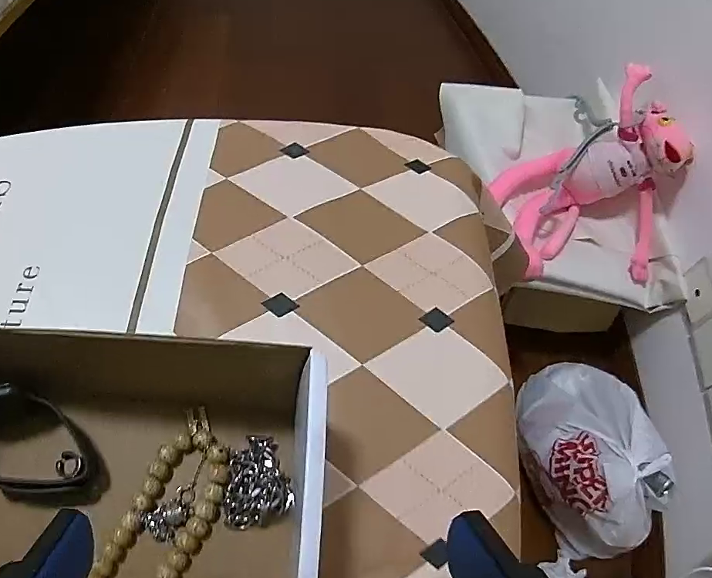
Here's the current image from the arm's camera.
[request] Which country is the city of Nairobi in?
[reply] Nairobi is in Kenya.
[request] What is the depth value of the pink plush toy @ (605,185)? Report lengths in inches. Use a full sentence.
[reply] The estimated depth of the pink plush toy @ (605,185) from the camera is 26.2 in.
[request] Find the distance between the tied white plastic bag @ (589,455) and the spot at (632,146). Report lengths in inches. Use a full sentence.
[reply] The 3D distance between the tied white plastic bag @ (589,455) and the spot at (632,146) comes to 17.8 in.
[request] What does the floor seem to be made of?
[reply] Dark brown wood
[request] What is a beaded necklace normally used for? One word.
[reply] Adornment
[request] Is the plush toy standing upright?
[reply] No, it's lying down.
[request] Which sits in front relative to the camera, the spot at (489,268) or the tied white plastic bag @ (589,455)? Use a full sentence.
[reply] For the spot at (489,268) versus the tied white plastic bag @ (589,455), closer to the camera is the spot at (489,268).
